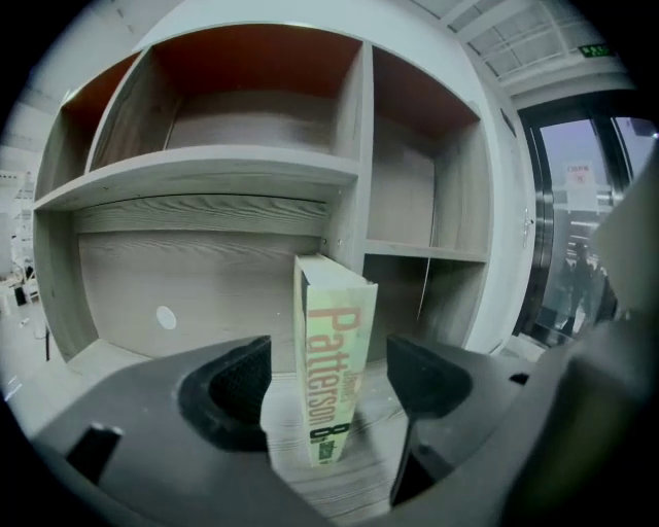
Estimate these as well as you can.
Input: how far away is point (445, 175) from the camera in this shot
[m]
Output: 0.258 m, roughly.
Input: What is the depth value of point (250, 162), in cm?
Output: Close to 9.9 cm.
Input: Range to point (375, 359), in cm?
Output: Its depth is about 31.9 cm.
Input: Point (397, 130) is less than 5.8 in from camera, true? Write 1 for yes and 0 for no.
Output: 0
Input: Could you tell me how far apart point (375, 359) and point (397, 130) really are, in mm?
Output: They're about 498 mm apart.
